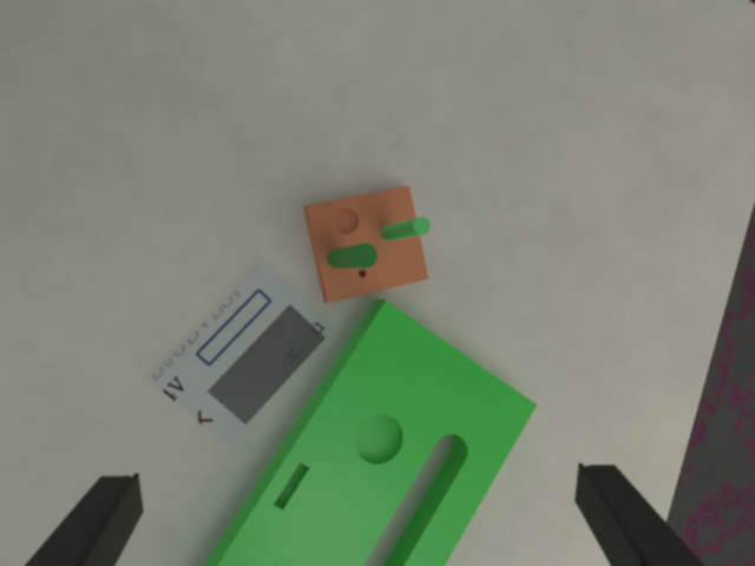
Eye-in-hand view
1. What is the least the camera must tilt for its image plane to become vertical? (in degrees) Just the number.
73
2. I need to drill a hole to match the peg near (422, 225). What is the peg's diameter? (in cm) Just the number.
1
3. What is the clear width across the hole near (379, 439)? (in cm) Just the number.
3
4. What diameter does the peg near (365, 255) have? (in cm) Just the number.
1
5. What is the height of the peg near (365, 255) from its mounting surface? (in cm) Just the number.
6
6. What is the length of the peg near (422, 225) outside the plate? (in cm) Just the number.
5
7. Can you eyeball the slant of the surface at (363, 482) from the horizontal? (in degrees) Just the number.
0
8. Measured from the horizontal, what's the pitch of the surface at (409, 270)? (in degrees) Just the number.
0
